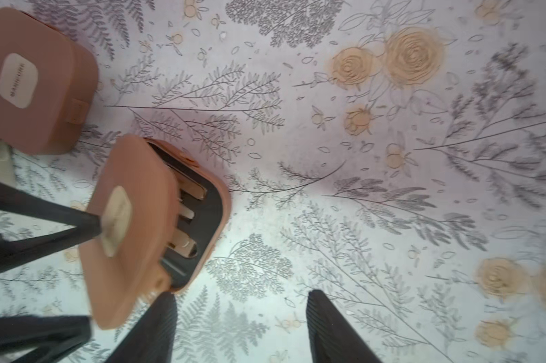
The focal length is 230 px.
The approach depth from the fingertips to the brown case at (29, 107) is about 14.7 centimetres.
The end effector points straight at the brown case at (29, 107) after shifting 19.2 centimetres left and 4.8 centimetres up.
